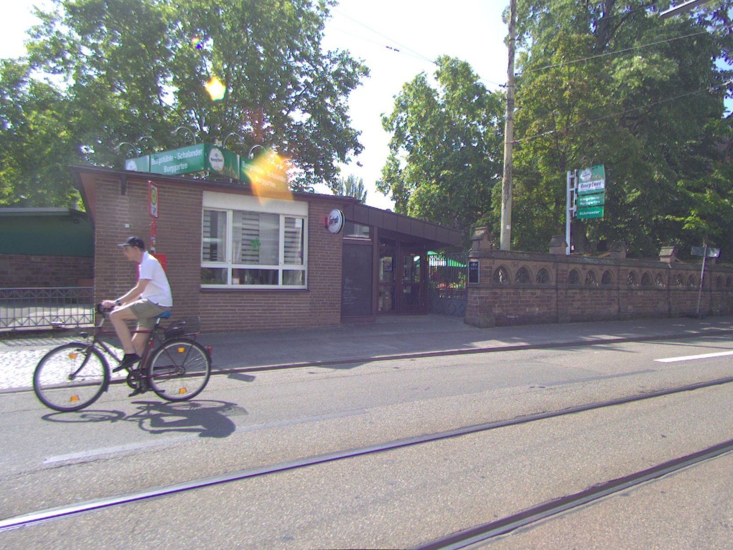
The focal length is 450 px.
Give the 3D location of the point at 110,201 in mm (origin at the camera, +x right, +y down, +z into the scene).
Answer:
(-5450, -1490, 9632)

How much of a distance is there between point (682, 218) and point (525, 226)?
745 inches

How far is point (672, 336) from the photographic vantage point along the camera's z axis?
13.2 m

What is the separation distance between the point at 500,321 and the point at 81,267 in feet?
62.3

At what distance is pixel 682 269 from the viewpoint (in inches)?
764

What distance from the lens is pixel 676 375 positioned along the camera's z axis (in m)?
7.26

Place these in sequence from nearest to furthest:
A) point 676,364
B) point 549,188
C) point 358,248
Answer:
point 676,364 → point 358,248 → point 549,188

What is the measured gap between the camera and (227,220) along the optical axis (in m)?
11.1

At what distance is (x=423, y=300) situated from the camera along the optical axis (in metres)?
15.7

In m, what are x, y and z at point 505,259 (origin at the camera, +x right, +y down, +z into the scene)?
(4.33, -0.46, 14.03)

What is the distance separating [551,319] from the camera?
15.0 m

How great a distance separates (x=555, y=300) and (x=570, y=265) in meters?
1.51

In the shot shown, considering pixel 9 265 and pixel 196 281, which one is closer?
pixel 196 281

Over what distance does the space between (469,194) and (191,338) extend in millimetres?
34951

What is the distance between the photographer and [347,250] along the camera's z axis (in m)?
12.9

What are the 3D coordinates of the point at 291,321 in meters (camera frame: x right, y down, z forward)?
(-1.94, 1.17, 11.64)

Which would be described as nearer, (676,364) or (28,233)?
(676,364)

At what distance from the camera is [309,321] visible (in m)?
11.9

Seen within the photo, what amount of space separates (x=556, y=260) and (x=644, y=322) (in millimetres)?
3877

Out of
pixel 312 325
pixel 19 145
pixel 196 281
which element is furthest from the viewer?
pixel 19 145

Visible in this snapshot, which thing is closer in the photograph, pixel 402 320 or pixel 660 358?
pixel 660 358

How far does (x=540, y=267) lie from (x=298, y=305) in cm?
841

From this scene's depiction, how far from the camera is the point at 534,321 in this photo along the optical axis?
14514mm
